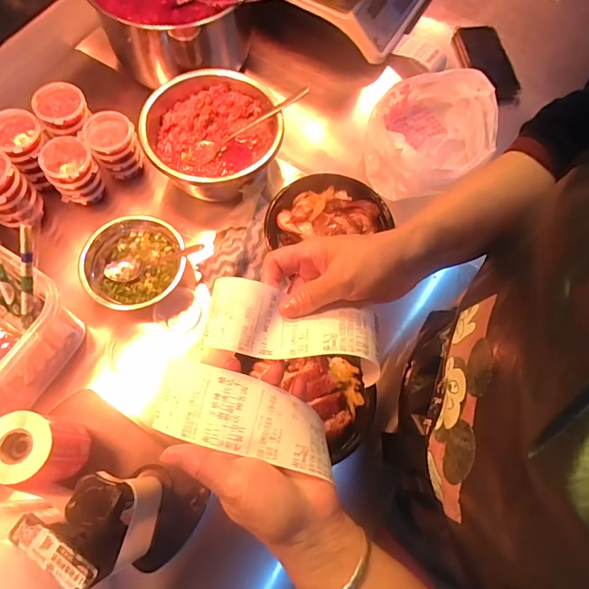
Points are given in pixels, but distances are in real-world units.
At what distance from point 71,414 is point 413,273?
416 millimetres

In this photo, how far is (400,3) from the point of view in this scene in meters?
0.807

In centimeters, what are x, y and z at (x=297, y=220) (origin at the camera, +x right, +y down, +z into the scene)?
(0.4, -9.9, 57.6)

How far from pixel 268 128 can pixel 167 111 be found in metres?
0.155

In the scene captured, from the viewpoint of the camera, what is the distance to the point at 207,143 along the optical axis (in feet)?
2.075

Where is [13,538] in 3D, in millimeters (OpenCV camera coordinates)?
(-219, 189, 332)

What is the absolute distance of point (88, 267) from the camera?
0.525 metres

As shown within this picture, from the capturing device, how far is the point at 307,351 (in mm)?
308

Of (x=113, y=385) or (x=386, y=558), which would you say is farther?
(x=113, y=385)

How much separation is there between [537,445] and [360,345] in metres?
0.134

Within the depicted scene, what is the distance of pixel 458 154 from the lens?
72.2 cm

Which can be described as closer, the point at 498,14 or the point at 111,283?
the point at 111,283

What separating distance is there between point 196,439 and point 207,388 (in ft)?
0.117

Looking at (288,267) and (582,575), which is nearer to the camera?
(582,575)

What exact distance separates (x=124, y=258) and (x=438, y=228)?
1.450ft

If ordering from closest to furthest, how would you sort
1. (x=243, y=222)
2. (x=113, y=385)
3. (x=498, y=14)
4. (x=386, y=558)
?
1. (x=386, y=558)
2. (x=113, y=385)
3. (x=243, y=222)
4. (x=498, y=14)

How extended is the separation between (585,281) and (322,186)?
17.34 inches

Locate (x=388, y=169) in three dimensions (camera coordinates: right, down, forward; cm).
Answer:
(14.2, -18.8, 64.2)

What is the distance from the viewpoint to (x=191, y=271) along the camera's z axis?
595 millimetres

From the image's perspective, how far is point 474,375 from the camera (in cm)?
28.2

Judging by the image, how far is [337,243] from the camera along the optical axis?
317mm

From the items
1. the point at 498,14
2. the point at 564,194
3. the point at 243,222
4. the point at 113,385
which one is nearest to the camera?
the point at 564,194

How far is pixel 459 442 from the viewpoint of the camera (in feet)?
0.907
